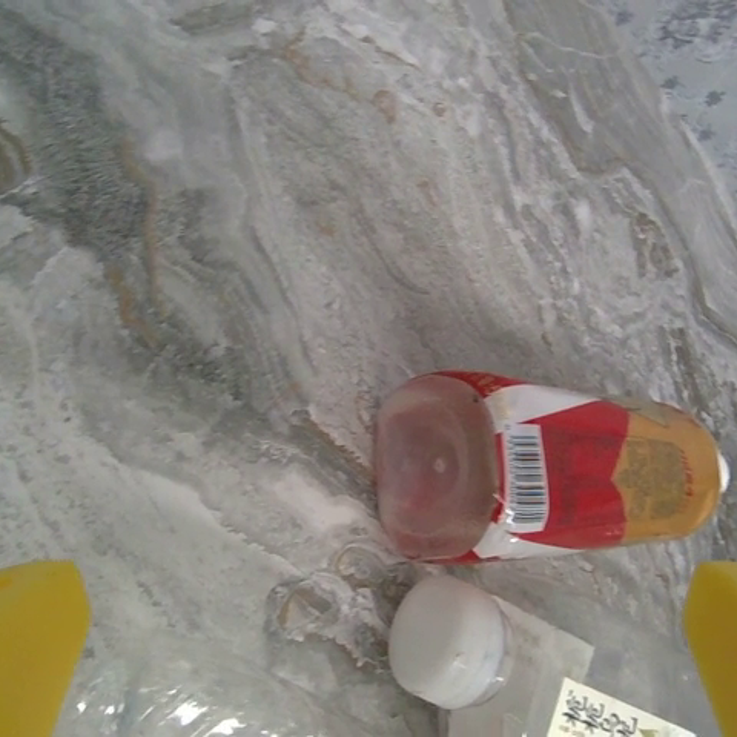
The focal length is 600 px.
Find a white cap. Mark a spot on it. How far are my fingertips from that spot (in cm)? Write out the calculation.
Where the fingertips would meet: pixel (384, 596), depth ~ 9.3 cm
White cap: pixel (449, 636), depth ~ 19.6 cm
Ahead = object depth - fingertip depth = 19.6 - 9.3 = 10.3 cm
Right of the fingertips ~ 2.3 cm
Down from the fingertips ~ 5.2 cm
Straight-line distance = sqrt(ahead**2 + right**2 + down**2) = sqrt(10.3**2 + 2.3**2 + 5.2**2) = 11.8 cm
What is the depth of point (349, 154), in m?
0.26
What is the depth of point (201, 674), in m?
0.18
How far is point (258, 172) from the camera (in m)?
0.23
